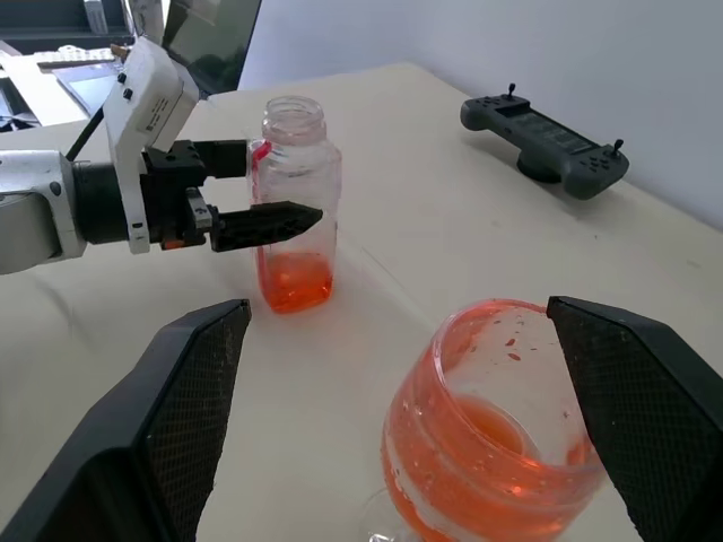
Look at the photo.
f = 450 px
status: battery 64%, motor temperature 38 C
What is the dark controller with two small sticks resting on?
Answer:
It is on the pale table, near the wall.
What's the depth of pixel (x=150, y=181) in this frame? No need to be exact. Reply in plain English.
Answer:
The distance from the camera to pixel (x=150, y=181) comes out to 0.26 m.
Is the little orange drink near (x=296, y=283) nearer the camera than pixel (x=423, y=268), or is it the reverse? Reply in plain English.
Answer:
Of the little orange drink near (x=296, y=283) and pixel (x=423, y=268), the one in front from the camera's view is the little orange drink near (x=296, y=283).
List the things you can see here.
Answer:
A robot arm with a black gripper, a clear bottle, a glass, orange-red liquid, a dark handheld controller, a pale table and the black jaws of the near gripper.
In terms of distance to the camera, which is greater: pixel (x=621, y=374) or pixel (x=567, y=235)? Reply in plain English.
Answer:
Of pixel (x=621, y=374) and pixel (x=567, y=235), the one sitting further away is pixel (x=567, y=235).
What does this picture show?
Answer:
A robot arm holds a clear bottle with some orange-red liquid in it over a pale table, while a black gripper in the foreground is at a glass of similar liquid.
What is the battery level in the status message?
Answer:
64%
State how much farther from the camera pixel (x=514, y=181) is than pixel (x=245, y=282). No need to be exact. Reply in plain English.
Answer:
How much farther pixel (x=514, y=181) is than pixel (x=245, y=282) from the camera: 0.18 m.
